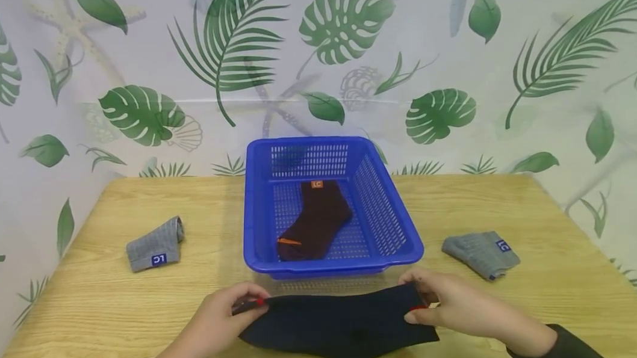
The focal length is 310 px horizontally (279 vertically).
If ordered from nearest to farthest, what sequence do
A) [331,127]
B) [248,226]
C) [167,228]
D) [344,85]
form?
[248,226] → [167,228] → [344,85] → [331,127]

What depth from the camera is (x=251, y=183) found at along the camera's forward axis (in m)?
0.56

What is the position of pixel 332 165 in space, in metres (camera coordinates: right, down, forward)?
(0.031, -0.034, 0.714)

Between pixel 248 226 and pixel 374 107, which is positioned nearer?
pixel 248 226

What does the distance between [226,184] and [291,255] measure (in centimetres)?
26.8

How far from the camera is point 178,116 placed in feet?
1.95

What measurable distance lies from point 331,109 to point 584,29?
1.439ft

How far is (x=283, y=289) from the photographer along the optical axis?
50.0cm

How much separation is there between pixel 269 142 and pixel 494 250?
1.614ft

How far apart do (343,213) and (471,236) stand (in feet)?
0.80

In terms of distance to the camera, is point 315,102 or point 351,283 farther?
point 315,102

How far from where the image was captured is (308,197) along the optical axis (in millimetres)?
657

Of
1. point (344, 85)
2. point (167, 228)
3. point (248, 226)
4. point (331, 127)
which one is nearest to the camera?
point (248, 226)

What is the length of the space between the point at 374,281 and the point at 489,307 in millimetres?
227

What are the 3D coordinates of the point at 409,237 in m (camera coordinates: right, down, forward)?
(0.140, 0.099, 0.486)

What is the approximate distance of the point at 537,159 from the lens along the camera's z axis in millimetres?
770

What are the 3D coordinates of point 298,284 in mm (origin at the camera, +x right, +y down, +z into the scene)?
(-33, 195, 512)

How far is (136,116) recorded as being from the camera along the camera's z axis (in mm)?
585

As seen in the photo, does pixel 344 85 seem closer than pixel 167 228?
No

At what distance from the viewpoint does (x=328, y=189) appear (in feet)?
2.24

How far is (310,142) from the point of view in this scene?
0.69 meters

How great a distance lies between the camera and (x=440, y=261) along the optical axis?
57.9 cm

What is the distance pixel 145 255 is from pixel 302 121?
40.8 centimetres
